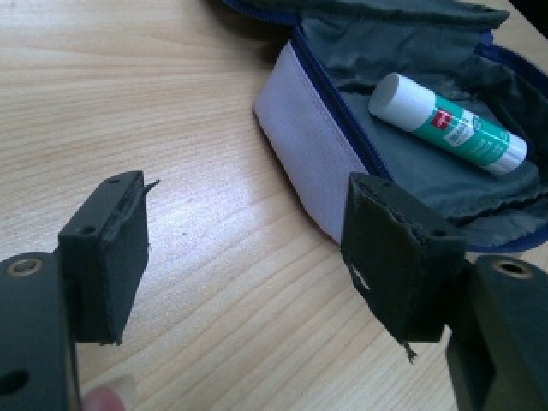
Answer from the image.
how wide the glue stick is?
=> Approximately 1.0 inches.
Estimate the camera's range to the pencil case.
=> Approximately 9.4 inches.
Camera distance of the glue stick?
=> Approximately 8.1 inches.
